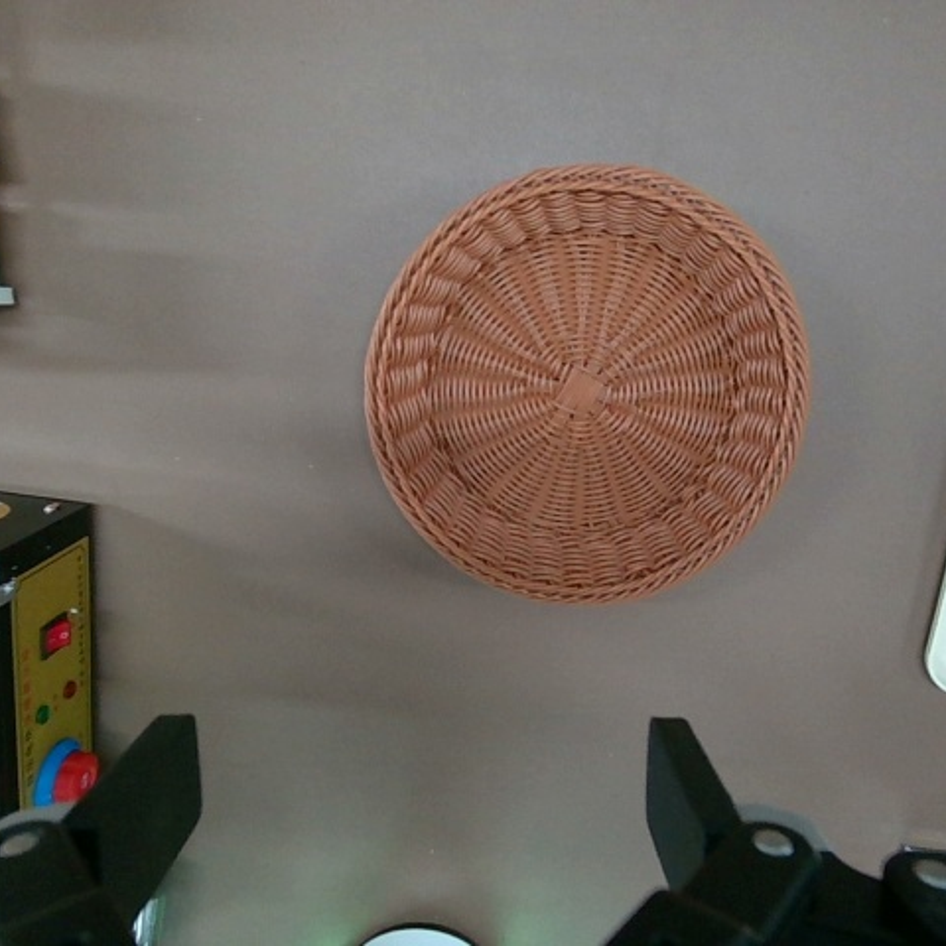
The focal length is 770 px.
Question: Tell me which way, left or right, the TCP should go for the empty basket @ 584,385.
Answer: right

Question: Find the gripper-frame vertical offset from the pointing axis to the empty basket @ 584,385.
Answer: up: 5.7 centimetres

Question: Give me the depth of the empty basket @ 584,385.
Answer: 54.5 centimetres

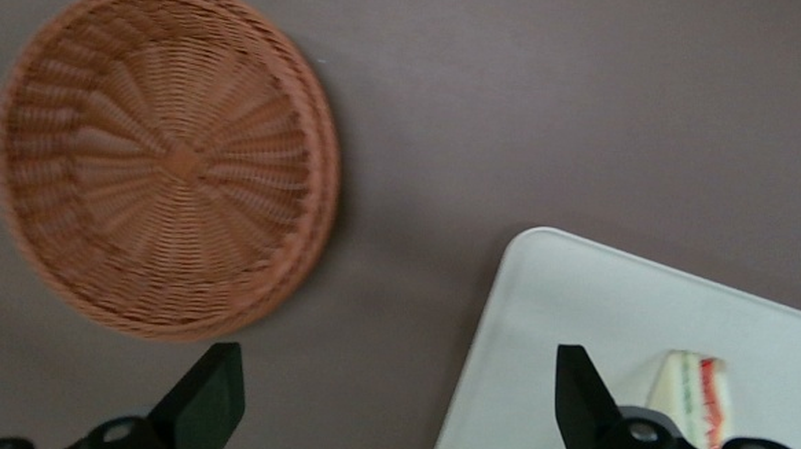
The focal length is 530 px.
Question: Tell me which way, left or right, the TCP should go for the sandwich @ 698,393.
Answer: right

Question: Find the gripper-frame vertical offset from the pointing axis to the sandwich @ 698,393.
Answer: down: 17.7 centimetres

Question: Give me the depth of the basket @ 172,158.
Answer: 46.9 centimetres

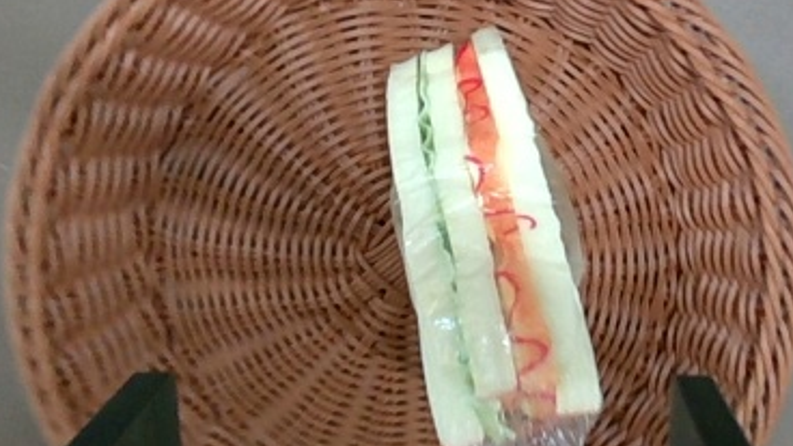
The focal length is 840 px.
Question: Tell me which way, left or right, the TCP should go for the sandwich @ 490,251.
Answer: right

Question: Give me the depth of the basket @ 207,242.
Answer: 34.4 centimetres

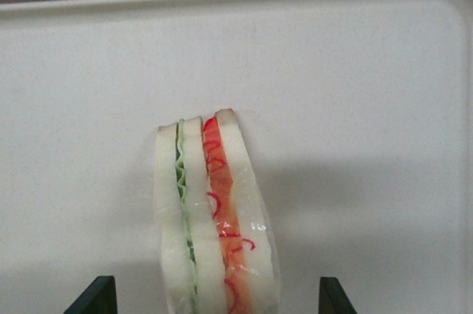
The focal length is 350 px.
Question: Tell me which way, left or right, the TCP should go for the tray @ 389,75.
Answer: right

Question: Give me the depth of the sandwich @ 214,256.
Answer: 14.6 centimetres

